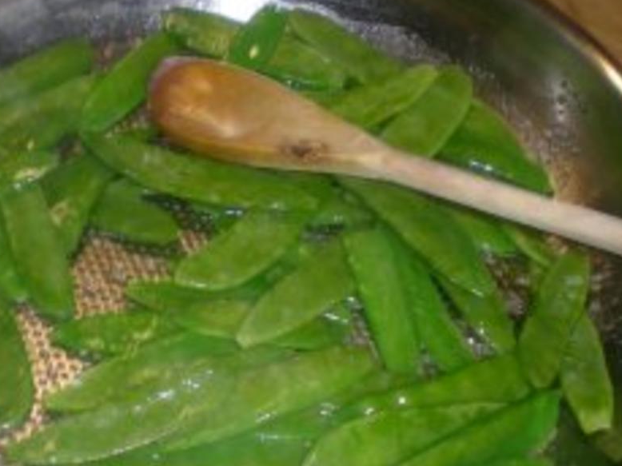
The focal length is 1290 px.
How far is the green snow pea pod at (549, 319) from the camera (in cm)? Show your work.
Opposite edges: (580, 251), (530, 383)
Actual size: about 4.4 cm
Size in pixels = sqrt((580 - 530)^2 + (383 - 251)^2) = 141 px
Distance = focal length * actual size / size in pixels = 1290 * 4.4 / 141 = 40.3 cm
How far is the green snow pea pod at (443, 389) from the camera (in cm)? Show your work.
Opposite edges: (355, 412), (518, 359)
Actual size: about 5.1 cm
Size in pixels = sqrt((518 - 355)^2 + (412 - 359)^2) = 171 px
Distance = focal length * actual size / size in pixels = 1290 * 5.1 / 171 = 38.5 cm
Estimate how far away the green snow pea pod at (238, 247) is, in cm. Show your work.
Opposite edges: (187, 286), (290, 218)
Actual size: about 3.9 cm
Size in pixels = sqrt((290 - 187)^2 + (286 - 218)^2) = 123 px
Distance = focal length * actual size / size in pixels = 1290 * 3.9 / 123 = 40.9 cm
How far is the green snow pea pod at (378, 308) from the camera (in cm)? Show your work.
Opposite edges: (367, 226), (405, 373)
Actual size: about 4.8 cm
Size in pixels = sqrt((405 - 367)^2 + (373 - 226)^2) = 152 px
Distance = focal length * actual size / size in pixels = 1290 * 4.8 / 152 = 40.7 cm
